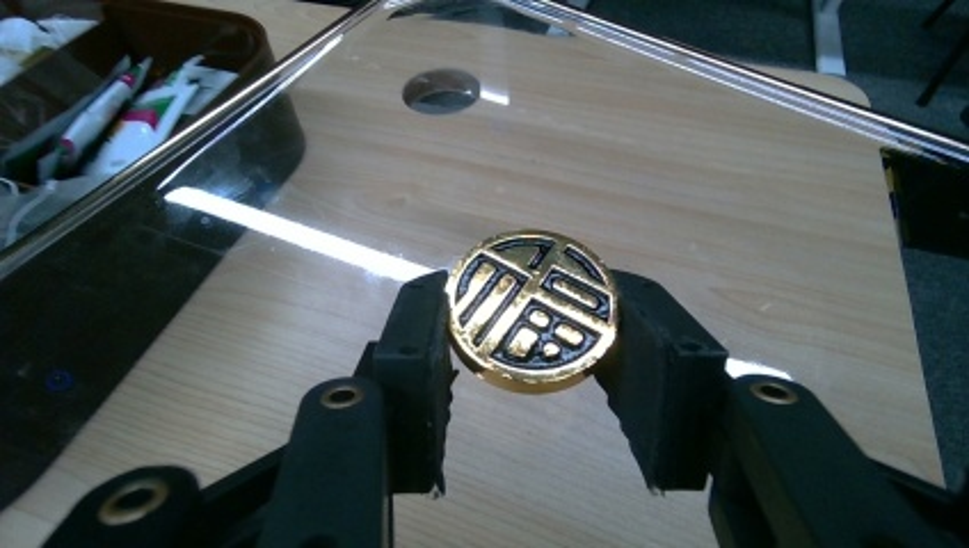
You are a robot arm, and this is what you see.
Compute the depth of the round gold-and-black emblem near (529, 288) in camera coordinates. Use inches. It's 3.7 inches away.
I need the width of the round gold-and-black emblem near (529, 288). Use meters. Around 0.030 meters, I'd say.
